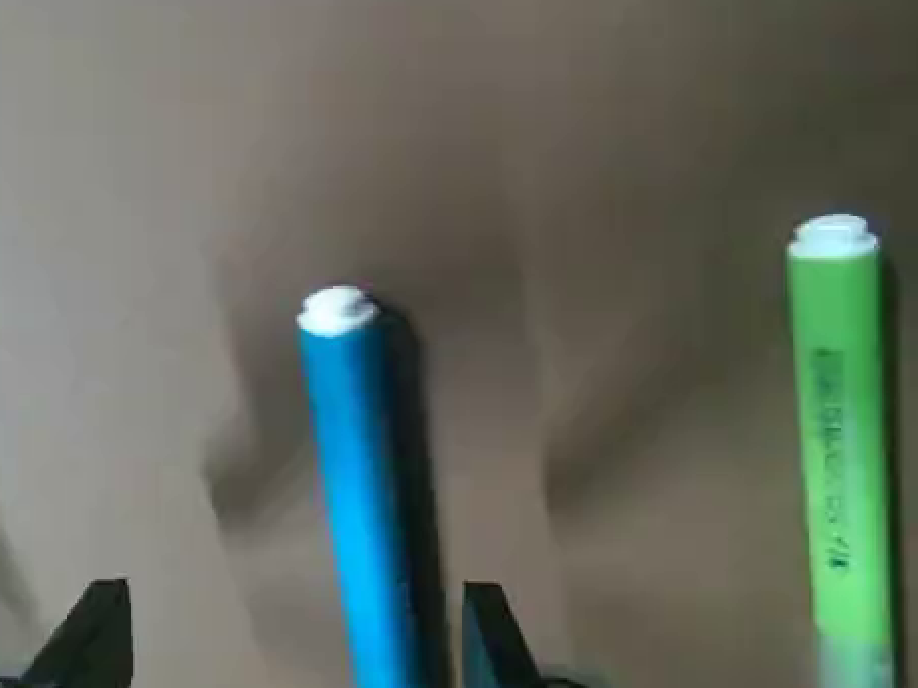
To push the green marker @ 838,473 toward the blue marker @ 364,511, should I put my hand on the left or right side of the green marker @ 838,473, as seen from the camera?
Right.
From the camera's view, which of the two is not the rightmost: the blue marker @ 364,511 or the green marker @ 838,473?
The blue marker.
